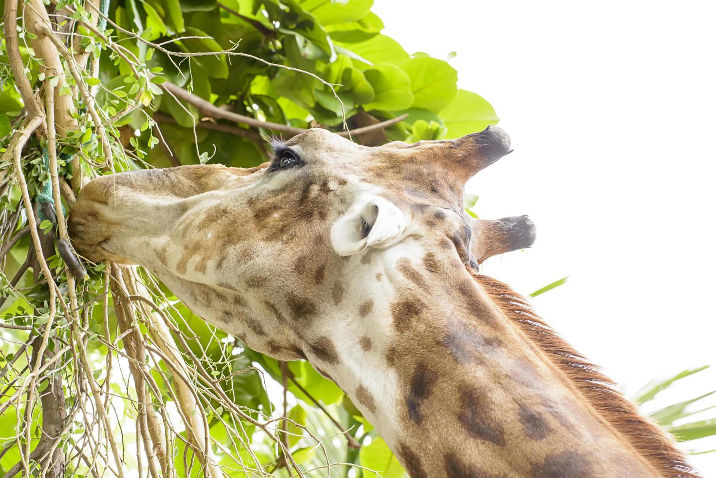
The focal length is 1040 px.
Q: What's the depth to the dry branch at pixel x=258, y=123?
(a) 422 cm
(b) 193 cm
A: b
